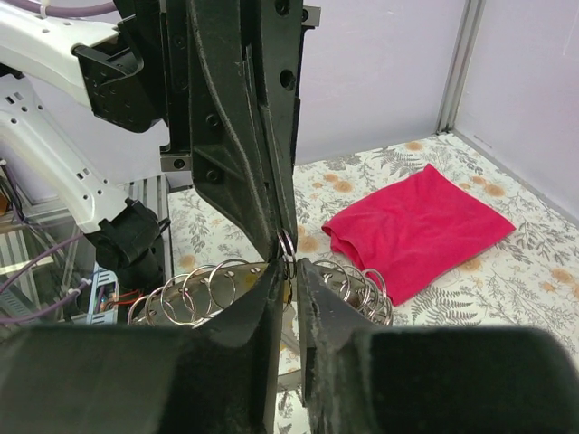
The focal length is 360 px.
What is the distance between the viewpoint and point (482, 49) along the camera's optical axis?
2.550 feet

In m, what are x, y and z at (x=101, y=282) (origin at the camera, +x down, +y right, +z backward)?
(0.103, -0.319, -0.587)

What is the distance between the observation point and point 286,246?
14.8 cm

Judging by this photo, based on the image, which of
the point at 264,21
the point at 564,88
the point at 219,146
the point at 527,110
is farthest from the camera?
the point at 527,110

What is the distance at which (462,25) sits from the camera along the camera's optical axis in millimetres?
778

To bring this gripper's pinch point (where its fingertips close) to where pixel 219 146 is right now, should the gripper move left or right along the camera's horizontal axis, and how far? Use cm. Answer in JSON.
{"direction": "left", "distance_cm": 3.6}

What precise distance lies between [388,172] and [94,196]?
57.3cm

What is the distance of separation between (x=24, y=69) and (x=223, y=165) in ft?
0.89

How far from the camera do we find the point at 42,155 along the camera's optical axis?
1.342 feet

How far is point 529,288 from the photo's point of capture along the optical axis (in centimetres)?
53.5

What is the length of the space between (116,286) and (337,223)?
1.261 ft

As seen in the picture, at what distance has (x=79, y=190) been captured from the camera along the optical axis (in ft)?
1.43

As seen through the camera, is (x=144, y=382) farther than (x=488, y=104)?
No

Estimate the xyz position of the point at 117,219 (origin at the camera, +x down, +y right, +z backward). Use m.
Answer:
(-0.002, -0.236, -0.474)

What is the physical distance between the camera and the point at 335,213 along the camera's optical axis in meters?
0.68

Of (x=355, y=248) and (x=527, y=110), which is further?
(x=527, y=110)

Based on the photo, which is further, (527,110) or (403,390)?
(527,110)

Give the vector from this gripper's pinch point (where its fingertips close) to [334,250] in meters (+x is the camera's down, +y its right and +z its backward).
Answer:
(0.030, 0.071, -0.450)

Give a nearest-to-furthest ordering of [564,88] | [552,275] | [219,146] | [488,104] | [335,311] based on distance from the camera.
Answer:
[335,311] < [219,146] < [552,275] < [564,88] < [488,104]

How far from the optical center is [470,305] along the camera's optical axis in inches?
20.40

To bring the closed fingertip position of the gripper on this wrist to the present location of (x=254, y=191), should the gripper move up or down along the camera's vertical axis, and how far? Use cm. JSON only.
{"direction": "up", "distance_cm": 3.1}

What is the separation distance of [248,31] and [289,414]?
1.353 ft

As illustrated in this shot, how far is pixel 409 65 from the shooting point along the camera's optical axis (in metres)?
0.81

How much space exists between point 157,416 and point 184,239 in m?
0.65

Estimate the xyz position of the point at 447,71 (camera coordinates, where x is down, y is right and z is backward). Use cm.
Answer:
(-36.2, 37.4, -85.0)

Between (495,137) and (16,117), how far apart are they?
0.88 meters

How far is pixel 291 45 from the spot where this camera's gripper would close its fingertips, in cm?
10.1
